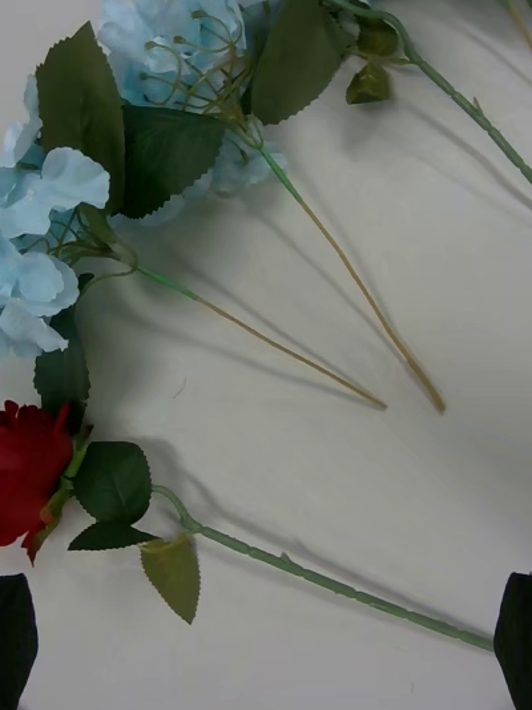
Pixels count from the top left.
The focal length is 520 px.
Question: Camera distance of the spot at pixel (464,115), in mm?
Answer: 353 mm

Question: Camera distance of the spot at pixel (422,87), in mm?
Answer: 359 mm

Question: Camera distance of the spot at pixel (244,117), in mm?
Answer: 323 mm

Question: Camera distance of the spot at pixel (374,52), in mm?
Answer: 357 mm

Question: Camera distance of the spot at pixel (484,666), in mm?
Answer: 306 mm

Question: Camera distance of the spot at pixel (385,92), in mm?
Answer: 345 mm

